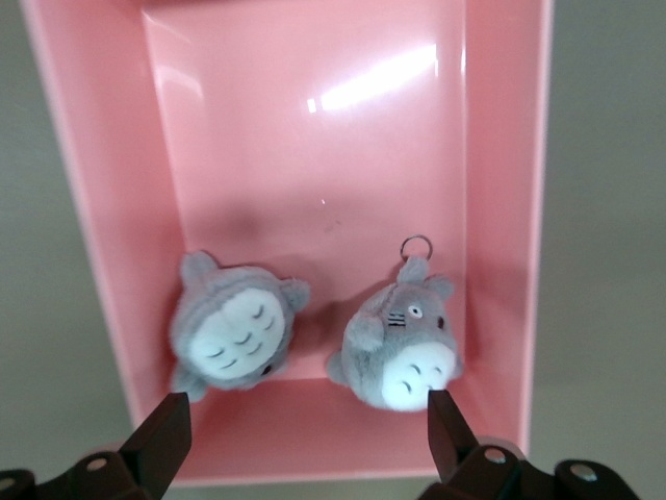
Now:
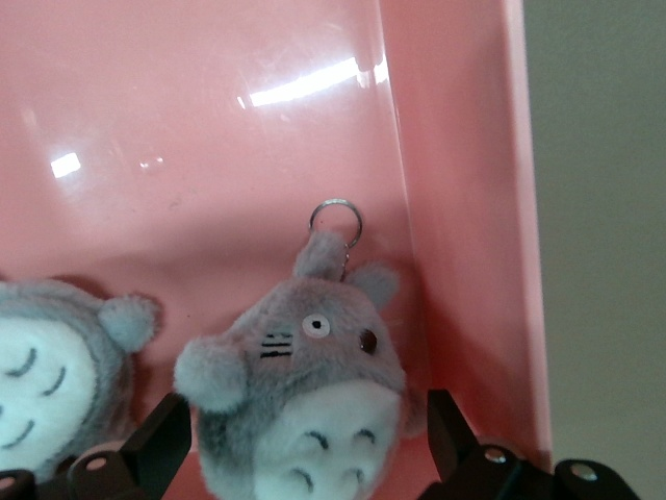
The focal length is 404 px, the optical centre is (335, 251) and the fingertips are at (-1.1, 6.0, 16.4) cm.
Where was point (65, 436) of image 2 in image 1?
[271, 353]
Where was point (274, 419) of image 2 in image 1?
[396, 356]
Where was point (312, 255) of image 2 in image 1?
[410, 271]
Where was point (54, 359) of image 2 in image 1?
[270, 312]
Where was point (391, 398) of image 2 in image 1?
[450, 353]
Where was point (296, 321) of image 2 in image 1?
[405, 308]
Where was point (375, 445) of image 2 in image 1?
[441, 374]
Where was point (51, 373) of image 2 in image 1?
[268, 318]
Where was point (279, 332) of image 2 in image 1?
[397, 313]
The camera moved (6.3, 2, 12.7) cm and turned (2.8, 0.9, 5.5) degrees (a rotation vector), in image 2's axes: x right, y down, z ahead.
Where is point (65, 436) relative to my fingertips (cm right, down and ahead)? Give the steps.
Match in image 1: (271, 353)
Lens distortion: small
With the camera's turn undone = (271, 353) rotated by (-2.8, -0.9, -5.5) degrees = (275, 381)
Parallax in x = 275 − 65 = 210 px
Pixels from centre = 275 − 335 = -60 px
Depth = (focal length × move right − pixels from centre × move ahead) / parallax = (404 × 6.3 − (-60) × 12.7) / 210 = (2545.2 − (-762)) / 210 = 3307.2 / 210 = 15.7 cm
Right of the camera ≈ -10.6 cm
Down from the camera ≈ 7.3 cm
Offset = (right, down, depth) − fingertips = (-10.6, 7.3, 15.7) − (-1.1, 6.0, 16.4) = (-9.5, 1.3, -0.7) cm
Is that point where the fingertips would close? no
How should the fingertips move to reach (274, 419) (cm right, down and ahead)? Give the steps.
Match in image 1: (396, 356)
Lens distortion: small
With the camera's turn undone = (396, 356) rotated by (-2.8, -0.9, -5.5) degrees = (401, 371)
Parallax in x = 401 − 274 = 127 px
Pixels from centre = 401 − 335 = 66 px
Depth = (focal length × move right − pixels from centre × move ahead) / parallax = (404 × 6.3 − 66 × 12.7) / 127 = (2545.2 − 838.2) / 127 = 1707 / 127 = 13.4 cm
Right of the camera = (x − centre x) × depth / focal length = (274 − 335) × 13.4 / 404 = -2.0 cm
Down from the camera = (y − centre y) × depth / focal length = (419 − 251) × 13.4 / 404 = 5.6 cm
Offset = (right, down, depth) − fingertips = (-2.0, 5.6, 13.4) − (-1.1, 6.0, 16.4) = (-0.9, -0.4, -3.0) cm
Is that point where the fingertips would close? maybe
